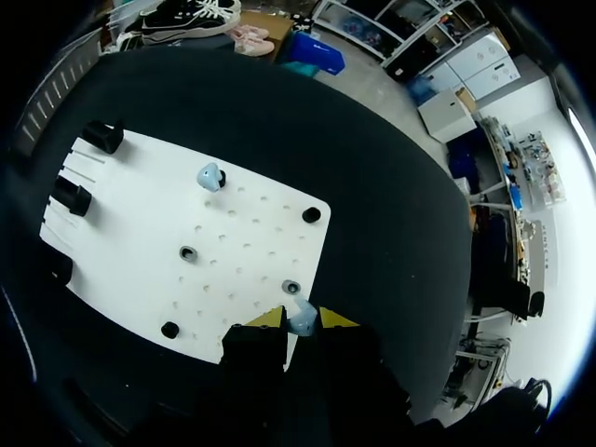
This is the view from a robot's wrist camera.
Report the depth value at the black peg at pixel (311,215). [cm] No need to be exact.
16 cm
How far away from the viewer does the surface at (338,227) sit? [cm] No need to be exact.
19 cm
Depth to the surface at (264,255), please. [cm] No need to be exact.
15 cm
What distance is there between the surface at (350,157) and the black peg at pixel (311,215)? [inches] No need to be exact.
4 in
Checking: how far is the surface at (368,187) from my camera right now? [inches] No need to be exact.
8 in
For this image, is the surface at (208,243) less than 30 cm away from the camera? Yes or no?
yes
